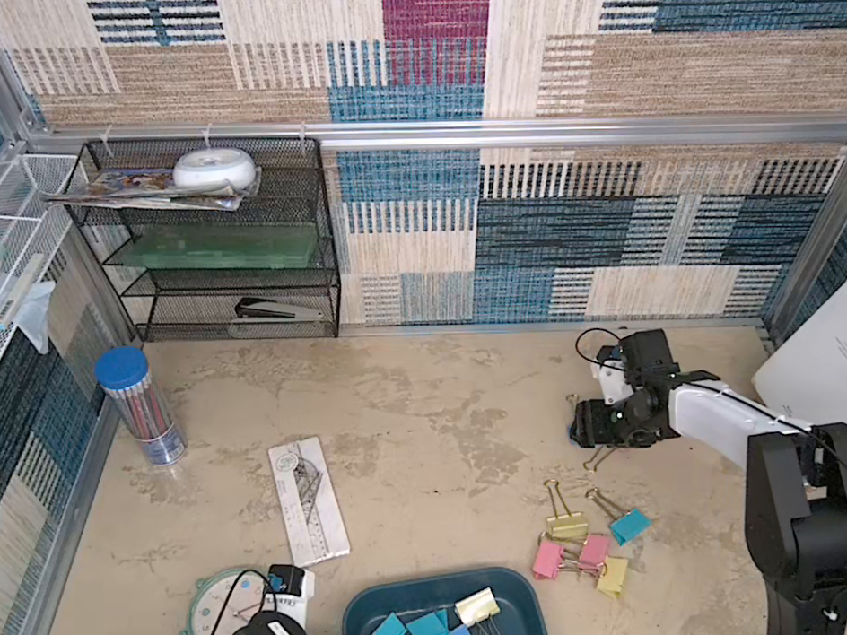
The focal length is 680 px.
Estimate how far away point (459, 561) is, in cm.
95.2
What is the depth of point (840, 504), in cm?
59.2
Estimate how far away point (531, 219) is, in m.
1.101
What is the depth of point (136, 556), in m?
0.960
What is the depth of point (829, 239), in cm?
110.0
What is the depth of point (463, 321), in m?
1.264
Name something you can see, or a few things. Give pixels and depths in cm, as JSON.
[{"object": "packaged ruler card", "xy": [317, 532], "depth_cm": 97.2}, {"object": "green round alarm clock", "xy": [219, 601], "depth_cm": 89.1}, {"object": "green tray on shelf", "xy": [275, 244], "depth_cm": 107.9}, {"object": "black wire shelf rack", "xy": [205, 239], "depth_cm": 105.9}, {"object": "blue-lid pencil tube", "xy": [125, 373], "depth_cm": 91.5}]
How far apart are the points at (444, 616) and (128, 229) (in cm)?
75.7
